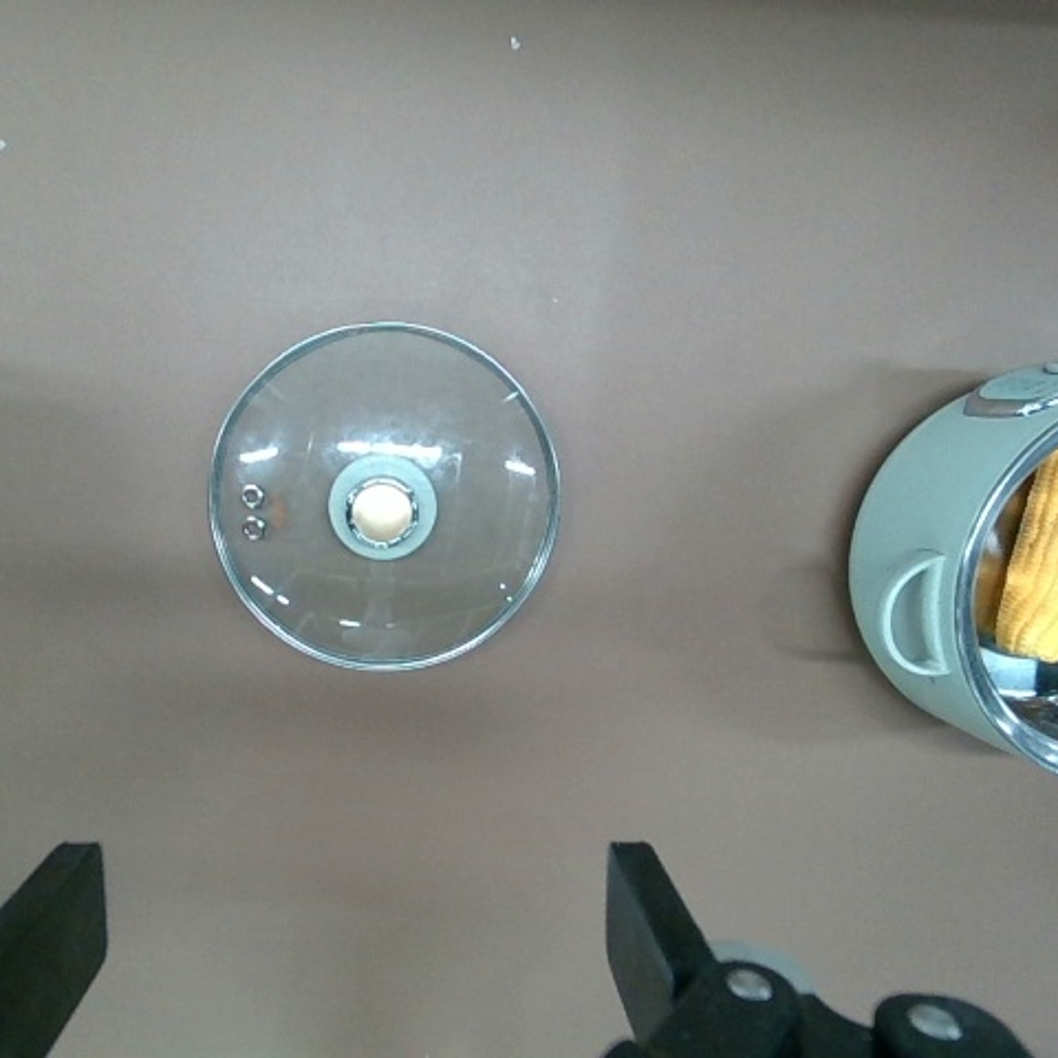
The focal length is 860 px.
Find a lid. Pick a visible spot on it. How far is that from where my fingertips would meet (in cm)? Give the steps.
Where the fingertips would meet: at (358, 861), depth ≈ 16.4 cm
Lid: at (384, 479), depth ≈ 55.7 cm
Forward = object depth - fingertip depth = 55.7 - 16.4 = 39.3 cm
Right of the fingertips ≈ -0.8 cm
Down from the fingertips ≈ -10.1 cm
Distance = √(forward² + right² + down²) = √(39.3² + (-0.8)² + (-10.1)²) = 40.6 cm
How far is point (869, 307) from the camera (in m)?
0.582
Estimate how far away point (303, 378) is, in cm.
58.0
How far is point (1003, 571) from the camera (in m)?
0.561
